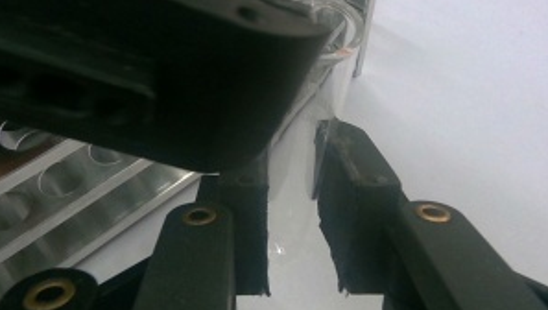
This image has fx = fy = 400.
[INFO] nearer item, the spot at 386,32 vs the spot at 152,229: the spot at 152,229
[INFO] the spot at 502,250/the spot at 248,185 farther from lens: the spot at 502,250
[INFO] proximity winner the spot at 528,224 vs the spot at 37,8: the spot at 37,8
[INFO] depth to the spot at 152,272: 5.9 cm
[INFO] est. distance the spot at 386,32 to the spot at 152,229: 20.8 cm
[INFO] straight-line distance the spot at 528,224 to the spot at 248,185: 17.4 cm
